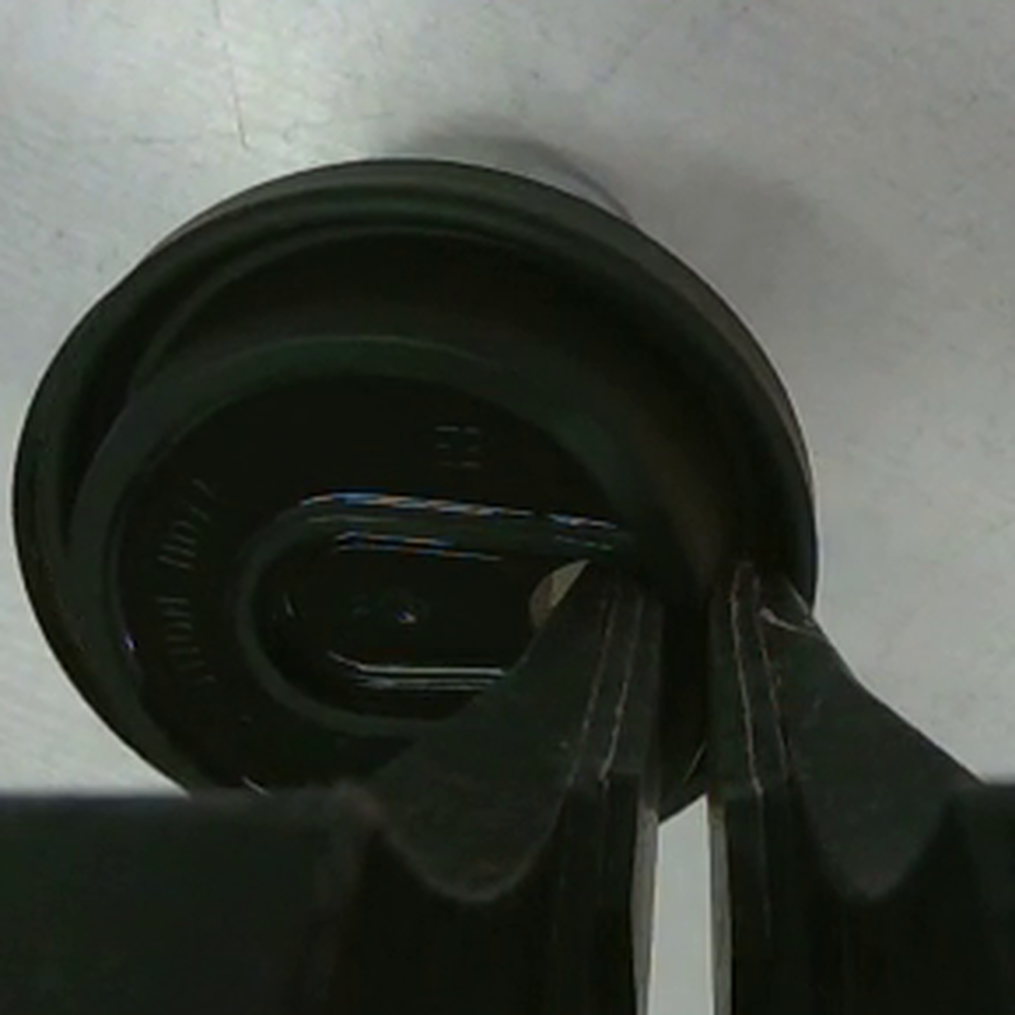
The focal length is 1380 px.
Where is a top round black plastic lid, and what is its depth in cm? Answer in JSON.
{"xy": [390, 393], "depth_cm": 13.5}
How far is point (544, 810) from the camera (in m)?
0.072
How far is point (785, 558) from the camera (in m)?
0.147
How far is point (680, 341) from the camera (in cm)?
14.1
